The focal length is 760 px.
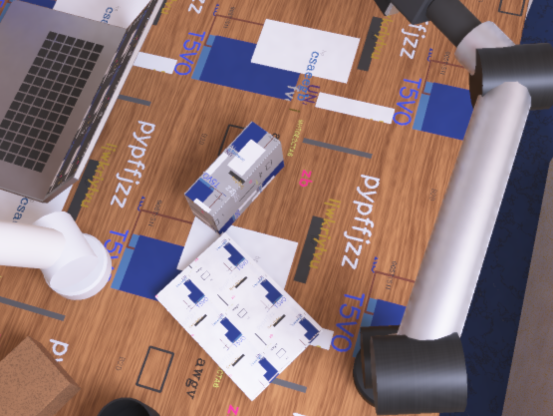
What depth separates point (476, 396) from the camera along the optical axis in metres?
1.783

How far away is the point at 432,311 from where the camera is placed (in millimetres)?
782

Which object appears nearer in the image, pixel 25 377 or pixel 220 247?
pixel 25 377

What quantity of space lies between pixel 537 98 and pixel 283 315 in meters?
0.490

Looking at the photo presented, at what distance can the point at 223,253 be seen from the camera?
1.204 m

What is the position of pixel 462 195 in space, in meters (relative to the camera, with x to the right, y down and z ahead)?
(0.205, -0.014, 0.841)

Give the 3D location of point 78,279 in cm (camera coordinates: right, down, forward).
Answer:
(-30.1, 10.9, 115.6)

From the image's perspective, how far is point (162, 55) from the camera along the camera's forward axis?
4.510 ft

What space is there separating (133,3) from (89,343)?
63.8 centimetres

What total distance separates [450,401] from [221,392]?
47.8 cm

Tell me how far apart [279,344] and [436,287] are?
406 millimetres

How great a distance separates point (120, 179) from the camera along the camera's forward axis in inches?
50.76

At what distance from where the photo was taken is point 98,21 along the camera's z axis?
139.9 cm

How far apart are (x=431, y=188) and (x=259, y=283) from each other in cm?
32.3

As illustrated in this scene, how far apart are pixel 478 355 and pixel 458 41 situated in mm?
1060

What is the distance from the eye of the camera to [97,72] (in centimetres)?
135.7

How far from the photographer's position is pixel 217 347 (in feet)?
3.772

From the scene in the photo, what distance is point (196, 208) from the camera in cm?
118.7

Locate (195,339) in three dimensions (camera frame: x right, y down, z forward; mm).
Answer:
(-123, 200, 1157)
